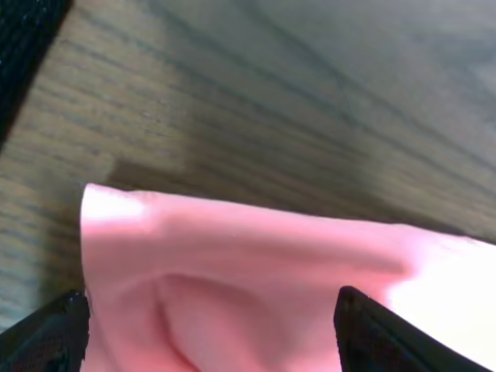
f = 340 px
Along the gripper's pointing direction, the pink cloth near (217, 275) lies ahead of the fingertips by 19 millimeters.
